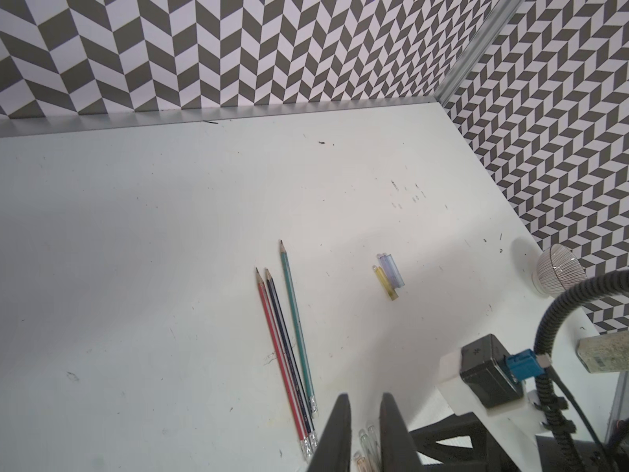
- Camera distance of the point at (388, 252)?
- Roughly 387 mm from the viewpoint.
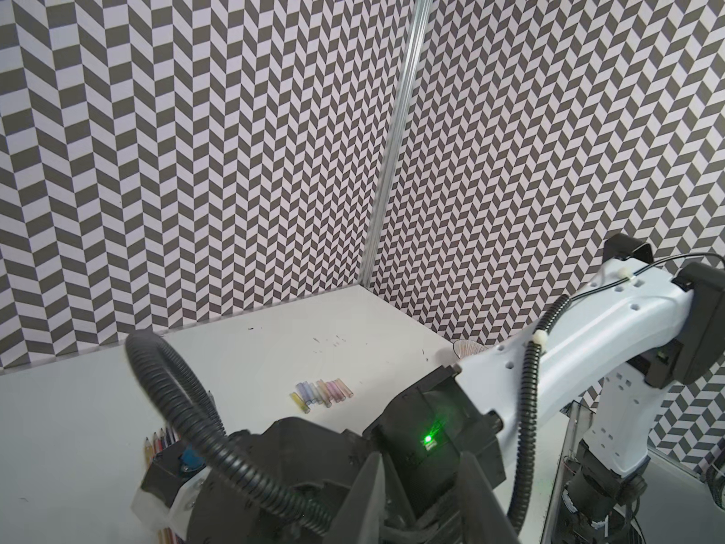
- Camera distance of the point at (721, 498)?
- Roughly 489 mm from the viewpoint.
